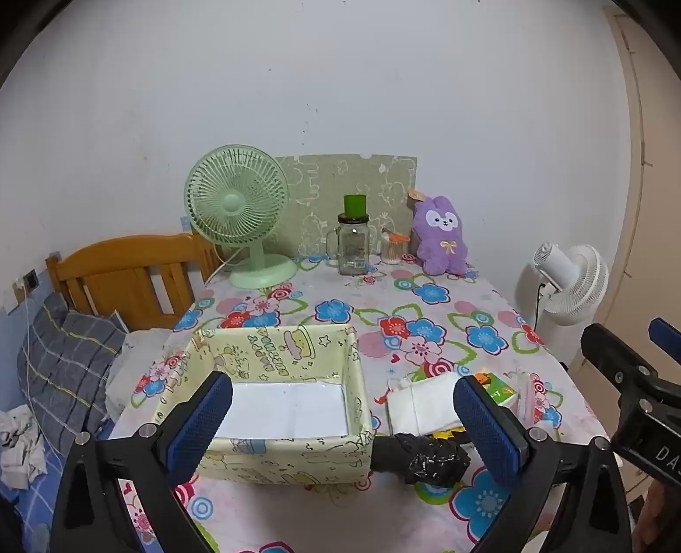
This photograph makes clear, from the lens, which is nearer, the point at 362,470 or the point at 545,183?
the point at 362,470

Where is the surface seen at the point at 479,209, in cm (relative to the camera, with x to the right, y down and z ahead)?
(41.9, -21.0, 72.2)

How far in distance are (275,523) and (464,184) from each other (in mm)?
838

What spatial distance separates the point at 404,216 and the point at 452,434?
60.4 cm

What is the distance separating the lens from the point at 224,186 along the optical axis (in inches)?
17.85

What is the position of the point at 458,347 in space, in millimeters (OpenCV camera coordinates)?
(193, 113, 400)

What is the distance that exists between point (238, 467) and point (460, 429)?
23.1 centimetres

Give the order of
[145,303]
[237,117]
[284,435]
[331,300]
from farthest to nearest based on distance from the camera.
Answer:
1. [145,303]
2. [237,117]
3. [331,300]
4. [284,435]

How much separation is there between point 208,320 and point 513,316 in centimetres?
62.1

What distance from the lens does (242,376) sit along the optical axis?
1.062 feet

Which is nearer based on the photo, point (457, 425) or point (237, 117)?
point (457, 425)

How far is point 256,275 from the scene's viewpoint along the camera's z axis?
2.023 ft

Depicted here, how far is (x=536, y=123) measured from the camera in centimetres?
58.7

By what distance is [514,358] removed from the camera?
36.4cm

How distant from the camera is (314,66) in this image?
1.771 ft

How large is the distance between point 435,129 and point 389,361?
0.611 m

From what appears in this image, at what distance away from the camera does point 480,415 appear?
0.249 feet

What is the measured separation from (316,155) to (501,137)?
0.551 metres

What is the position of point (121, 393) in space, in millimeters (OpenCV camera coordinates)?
(-473, 239, 393)

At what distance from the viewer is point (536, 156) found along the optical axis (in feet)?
2.095

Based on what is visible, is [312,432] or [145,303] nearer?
[312,432]

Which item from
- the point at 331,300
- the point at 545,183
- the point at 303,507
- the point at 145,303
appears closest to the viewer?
the point at 303,507

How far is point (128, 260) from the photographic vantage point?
698 millimetres
